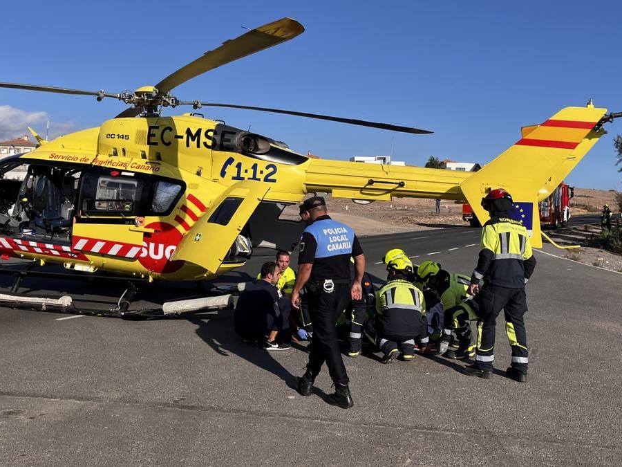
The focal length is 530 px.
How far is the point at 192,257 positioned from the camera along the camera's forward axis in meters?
7.62

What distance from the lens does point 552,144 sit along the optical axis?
776 cm

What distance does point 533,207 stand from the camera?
764 centimetres

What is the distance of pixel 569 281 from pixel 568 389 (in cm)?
837

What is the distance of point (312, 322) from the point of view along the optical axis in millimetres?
4984

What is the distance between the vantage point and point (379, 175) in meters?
8.65

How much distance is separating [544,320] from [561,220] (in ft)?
96.6

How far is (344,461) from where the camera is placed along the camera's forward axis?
3.84 m

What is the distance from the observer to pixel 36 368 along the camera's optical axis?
5738mm

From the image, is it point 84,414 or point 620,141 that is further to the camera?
point 620,141

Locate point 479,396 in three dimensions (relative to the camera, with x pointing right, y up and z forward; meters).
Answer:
(1.68, -1.61, 5.26)

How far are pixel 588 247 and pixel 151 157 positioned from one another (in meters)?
20.8

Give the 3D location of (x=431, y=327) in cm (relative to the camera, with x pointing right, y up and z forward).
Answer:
(151, -118, 665)

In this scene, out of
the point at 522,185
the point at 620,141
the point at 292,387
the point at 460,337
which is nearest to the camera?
the point at 292,387

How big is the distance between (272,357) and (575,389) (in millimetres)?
3319

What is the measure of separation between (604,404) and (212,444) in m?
3.71

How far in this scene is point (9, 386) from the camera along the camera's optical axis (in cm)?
518

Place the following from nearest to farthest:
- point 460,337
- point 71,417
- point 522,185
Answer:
point 71,417 < point 460,337 < point 522,185

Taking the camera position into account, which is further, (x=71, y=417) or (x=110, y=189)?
(x=110, y=189)

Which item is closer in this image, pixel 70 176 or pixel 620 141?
pixel 70 176

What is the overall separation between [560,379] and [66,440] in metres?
4.90

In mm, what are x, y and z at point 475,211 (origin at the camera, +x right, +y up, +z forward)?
(2479, 334, 8006)

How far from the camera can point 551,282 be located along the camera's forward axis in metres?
12.8
